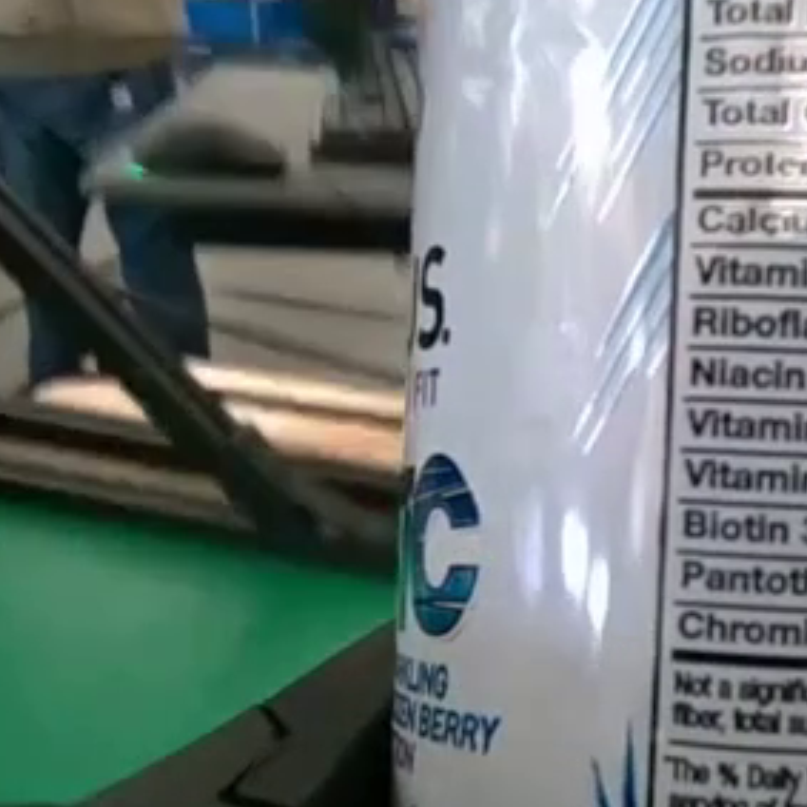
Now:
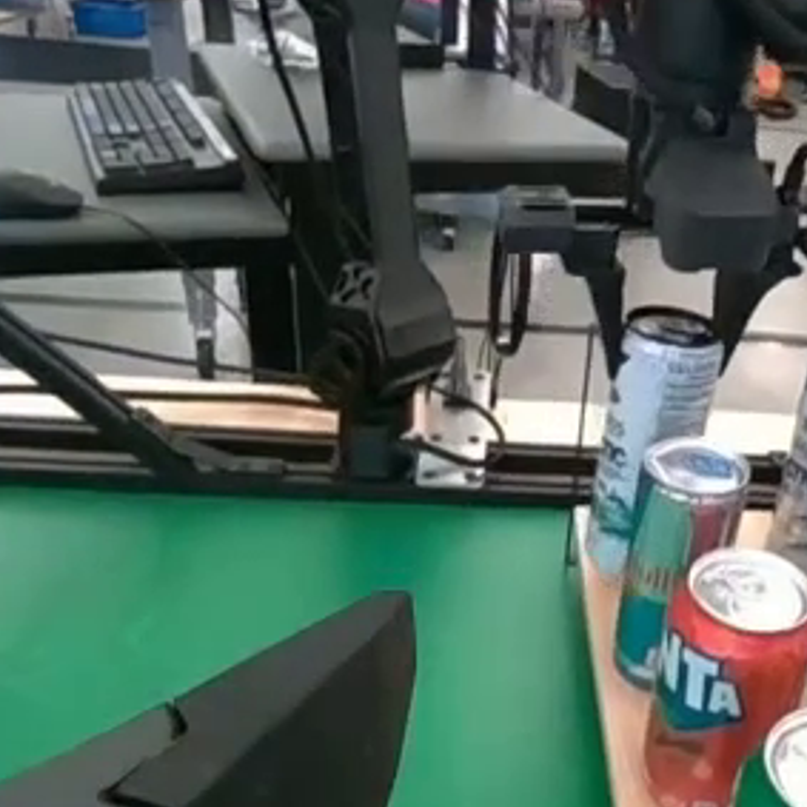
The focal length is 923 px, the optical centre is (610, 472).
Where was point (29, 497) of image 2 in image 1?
[85, 535]
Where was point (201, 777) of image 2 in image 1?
on the gripper
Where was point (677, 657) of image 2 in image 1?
out of view
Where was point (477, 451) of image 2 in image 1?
hidden
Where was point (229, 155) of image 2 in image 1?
hidden
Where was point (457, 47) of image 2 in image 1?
hidden
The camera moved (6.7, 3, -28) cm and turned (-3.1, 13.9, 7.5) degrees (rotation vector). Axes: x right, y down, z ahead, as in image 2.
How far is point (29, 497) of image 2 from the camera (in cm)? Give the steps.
Same point in image 1: (85, 535)
Lens distortion: small
With the camera's turn undone = (85, 535) rotated by (3.1, -13.9, -7.5) degrees = (-249, 590)
Parallax in x = -249 − 29 = -278 px
Pixels from centre = -249 − 610 = -859 px
Depth = (focal length × move right − pixels from centre × move ahead) ÷ parallax = (923 × 6.7 − (-859) × (-28)) ÷ (-278) = (6184.1 − 24052) ÷ (-278) = -17867.9 ÷ (-278) = 64.3 cm
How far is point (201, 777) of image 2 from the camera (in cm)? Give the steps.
Same point in image 1: it moves with the camera, so can't triangulate
Estimated depth ≈ 6.2 cm
